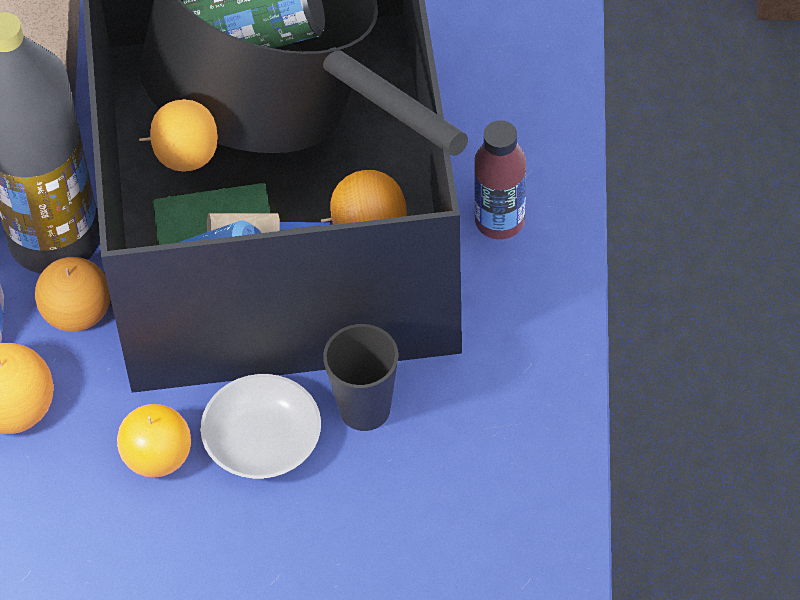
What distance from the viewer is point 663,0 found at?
372.9cm

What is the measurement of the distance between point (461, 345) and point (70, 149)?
1.279 ft

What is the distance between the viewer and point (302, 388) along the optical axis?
7.667 feet

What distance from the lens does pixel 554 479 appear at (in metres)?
2.31

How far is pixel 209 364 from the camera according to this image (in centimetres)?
234.3

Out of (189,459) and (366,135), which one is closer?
(189,459)

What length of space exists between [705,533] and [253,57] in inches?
47.16

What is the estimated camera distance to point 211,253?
219.7 cm

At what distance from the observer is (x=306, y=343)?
7.654 ft

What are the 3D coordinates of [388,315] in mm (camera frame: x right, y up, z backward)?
(-10, -14, -2311)

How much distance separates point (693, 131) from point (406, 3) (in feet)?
3.81

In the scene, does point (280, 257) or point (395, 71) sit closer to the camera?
point (280, 257)

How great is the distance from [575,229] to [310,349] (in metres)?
0.29

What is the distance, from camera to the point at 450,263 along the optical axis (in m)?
2.25

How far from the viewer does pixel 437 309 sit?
2.31 metres

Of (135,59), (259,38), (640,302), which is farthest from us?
(640,302)

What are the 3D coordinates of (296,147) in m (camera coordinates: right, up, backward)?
(-0.094, 0.139, -2.392)
